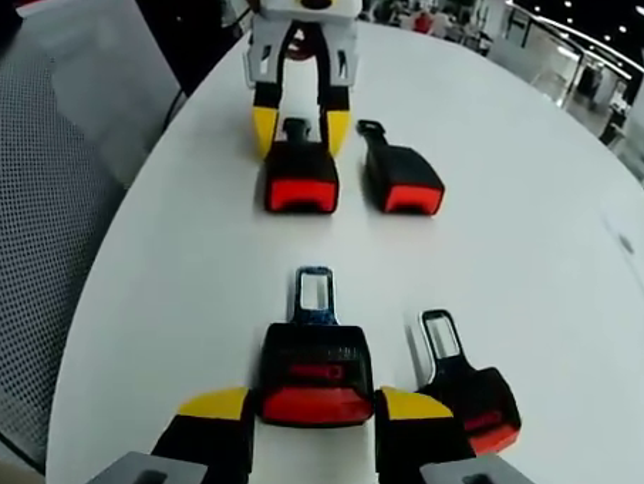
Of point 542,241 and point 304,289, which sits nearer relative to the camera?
point 304,289

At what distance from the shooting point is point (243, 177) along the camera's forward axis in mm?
244

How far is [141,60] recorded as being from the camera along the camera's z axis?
280 millimetres

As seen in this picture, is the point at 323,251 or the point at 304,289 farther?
the point at 323,251

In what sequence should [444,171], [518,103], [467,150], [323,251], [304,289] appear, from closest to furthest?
[304,289] → [323,251] → [444,171] → [467,150] → [518,103]

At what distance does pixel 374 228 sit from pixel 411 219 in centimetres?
3.6

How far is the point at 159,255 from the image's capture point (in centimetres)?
18.0

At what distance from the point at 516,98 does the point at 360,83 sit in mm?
525

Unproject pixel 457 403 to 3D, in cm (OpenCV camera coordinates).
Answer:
(6.4, 7.4, 11.6)

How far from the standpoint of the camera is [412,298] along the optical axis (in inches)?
7.24

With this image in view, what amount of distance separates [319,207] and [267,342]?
4.40 inches

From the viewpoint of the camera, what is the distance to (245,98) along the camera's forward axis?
0.358 metres

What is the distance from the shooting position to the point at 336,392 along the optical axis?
0.111m

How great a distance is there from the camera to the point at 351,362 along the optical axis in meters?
0.120

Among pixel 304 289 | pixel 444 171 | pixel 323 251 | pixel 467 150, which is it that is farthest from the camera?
pixel 467 150

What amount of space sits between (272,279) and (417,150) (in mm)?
226

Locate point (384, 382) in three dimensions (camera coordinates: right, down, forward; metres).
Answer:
(0.034, 0.074, 0.145)

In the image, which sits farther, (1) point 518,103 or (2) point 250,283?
(1) point 518,103

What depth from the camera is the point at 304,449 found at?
0.118 meters

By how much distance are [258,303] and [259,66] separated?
7.63 inches

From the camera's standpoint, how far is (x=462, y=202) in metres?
0.259

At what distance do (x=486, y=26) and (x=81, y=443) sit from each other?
246.00 inches

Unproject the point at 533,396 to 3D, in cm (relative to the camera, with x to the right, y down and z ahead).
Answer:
(13.9, 9.8, 14.1)
